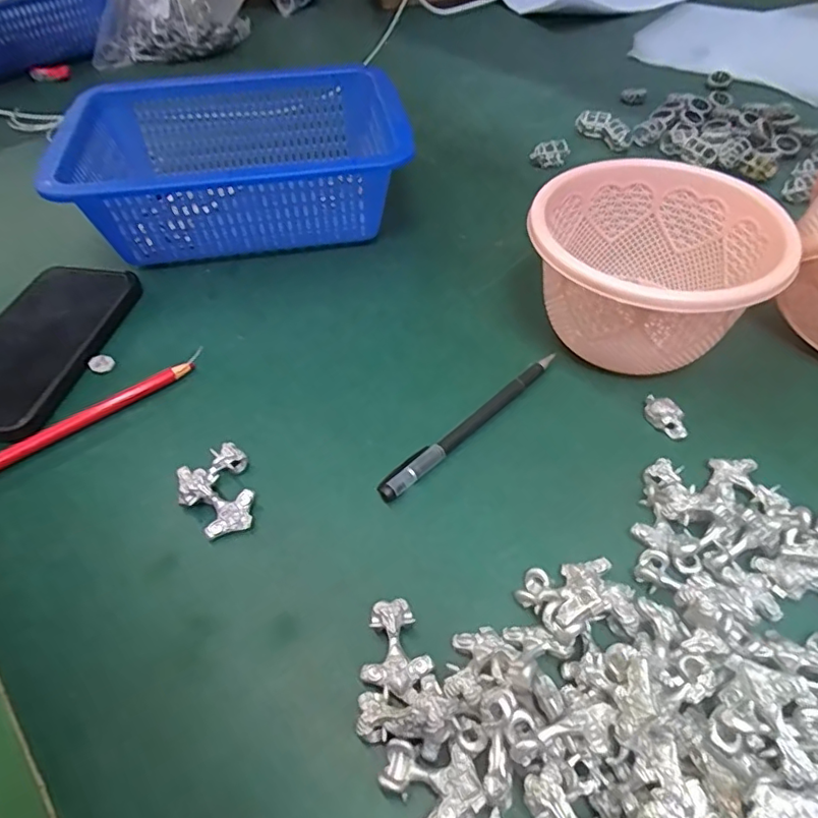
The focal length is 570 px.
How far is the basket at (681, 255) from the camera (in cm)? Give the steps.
Edge pixels: (530, 242), (801, 242)
Actual size parallel to the image plane ≈ 17.6 cm
Apparent size = 801 − 530 = 271 px
Distance from the camera = focal length × actual size / apparent size = 570 × 17.6 / 271 = 37.0 cm
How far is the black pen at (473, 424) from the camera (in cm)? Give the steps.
Edge pixels: (381, 496), (553, 354)
Actual size parallel to the image plane ≈ 13.6 cm
Apparent size = √((553 − 381)² + (496 − 354)²) = 223 px
Distance from the camera = focal length × actual size / apparent size = 570 × 13.6 / 223 = 34.8 cm
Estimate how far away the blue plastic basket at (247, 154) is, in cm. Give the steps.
Edge pixels: (33, 183), (414, 152)
Actual size parallel to the image plane ≈ 31.8 cm
Apparent size = √((414 − 33)² + (183 − 152)²) = 382 px
Distance from the camera = focal length × actual size / apparent size = 570 × 31.8 / 382 = 47.5 cm
